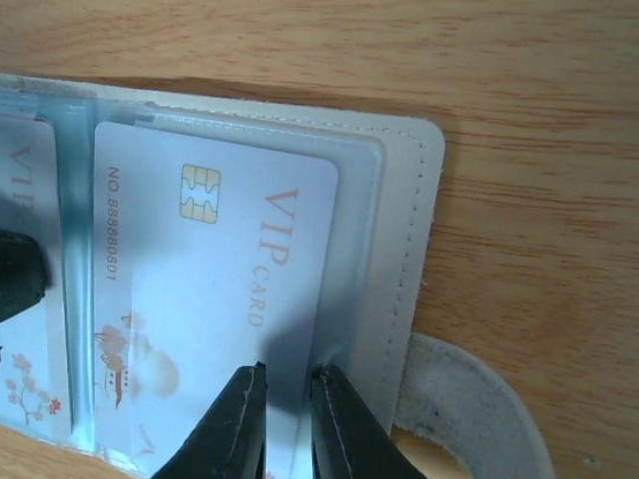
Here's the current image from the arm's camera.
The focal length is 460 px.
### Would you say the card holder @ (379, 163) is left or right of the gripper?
Right

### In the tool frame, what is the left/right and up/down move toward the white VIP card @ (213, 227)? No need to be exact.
Left by 2 cm, up by 3 cm

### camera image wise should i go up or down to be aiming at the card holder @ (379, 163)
Up

